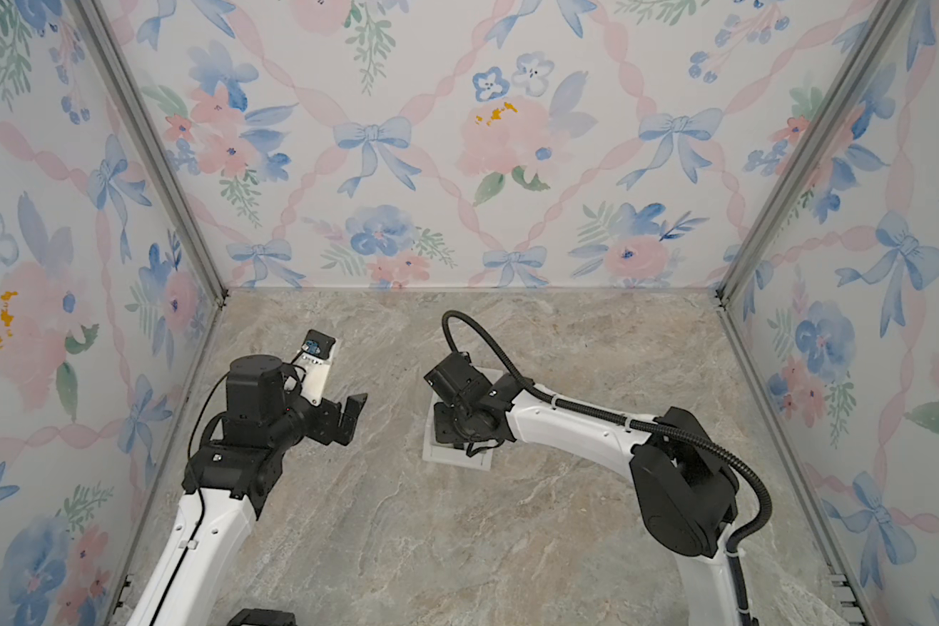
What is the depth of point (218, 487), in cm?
52.3
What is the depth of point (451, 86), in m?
0.908
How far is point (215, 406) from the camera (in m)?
1.039
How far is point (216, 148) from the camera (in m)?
0.982
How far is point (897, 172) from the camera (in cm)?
80.8
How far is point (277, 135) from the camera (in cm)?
97.3
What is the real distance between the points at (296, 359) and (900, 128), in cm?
94.3
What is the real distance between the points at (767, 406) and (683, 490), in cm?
69.7
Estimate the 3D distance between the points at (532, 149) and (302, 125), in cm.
42.3
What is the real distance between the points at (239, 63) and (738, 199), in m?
0.962
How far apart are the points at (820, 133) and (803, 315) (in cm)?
32.5
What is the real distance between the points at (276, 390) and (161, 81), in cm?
64.6
